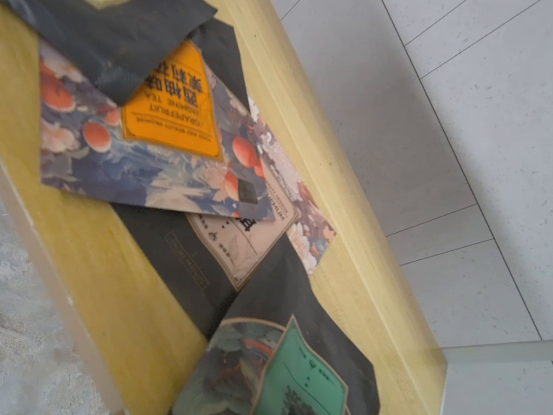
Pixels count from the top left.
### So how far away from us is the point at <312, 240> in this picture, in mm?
160 mm

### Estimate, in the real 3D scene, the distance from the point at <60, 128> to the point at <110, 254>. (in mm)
35 mm

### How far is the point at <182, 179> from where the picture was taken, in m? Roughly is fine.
0.10 m

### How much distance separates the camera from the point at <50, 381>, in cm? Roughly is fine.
17 cm

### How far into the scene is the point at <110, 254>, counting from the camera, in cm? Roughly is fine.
7 cm

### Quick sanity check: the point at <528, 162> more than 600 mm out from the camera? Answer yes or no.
no

